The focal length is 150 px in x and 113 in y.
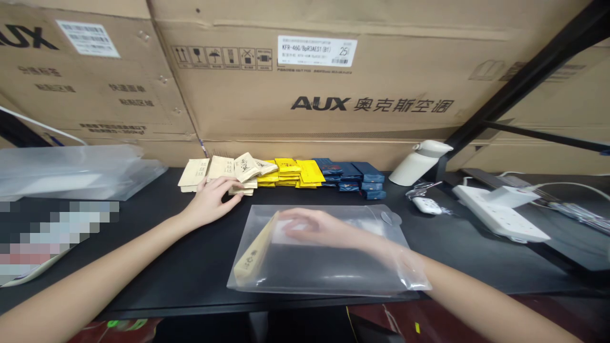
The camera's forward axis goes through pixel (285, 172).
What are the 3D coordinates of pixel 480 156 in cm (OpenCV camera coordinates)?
(66.4, -7.1, 51.2)

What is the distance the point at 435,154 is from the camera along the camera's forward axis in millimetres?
380

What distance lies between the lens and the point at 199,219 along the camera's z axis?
25.3 cm

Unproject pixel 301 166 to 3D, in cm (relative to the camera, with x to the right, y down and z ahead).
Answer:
(4.4, -2.0, 40.0)

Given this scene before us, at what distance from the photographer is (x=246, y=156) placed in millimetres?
406

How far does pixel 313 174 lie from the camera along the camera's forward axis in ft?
1.256

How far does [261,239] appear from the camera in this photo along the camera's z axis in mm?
232

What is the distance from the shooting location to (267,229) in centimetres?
24.9

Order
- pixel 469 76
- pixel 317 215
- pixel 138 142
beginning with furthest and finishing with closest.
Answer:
pixel 138 142 → pixel 469 76 → pixel 317 215

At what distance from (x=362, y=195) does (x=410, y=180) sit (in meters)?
0.176

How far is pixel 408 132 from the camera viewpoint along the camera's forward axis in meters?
0.421

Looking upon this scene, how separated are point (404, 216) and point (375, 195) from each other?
3.20 inches

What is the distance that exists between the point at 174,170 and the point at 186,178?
100 mm

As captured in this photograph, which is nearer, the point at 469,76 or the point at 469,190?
the point at 469,76

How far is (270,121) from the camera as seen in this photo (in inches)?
14.42

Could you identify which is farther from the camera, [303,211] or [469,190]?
[469,190]

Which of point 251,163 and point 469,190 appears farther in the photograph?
point 469,190

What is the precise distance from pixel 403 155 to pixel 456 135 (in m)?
0.138

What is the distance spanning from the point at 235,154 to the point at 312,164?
23.0 cm

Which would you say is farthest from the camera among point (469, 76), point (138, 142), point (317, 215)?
point (138, 142)

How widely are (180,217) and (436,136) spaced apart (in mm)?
687

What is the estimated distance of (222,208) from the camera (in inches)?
10.94

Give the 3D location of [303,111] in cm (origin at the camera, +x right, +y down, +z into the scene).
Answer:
(4.1, -18.7, 35.0)
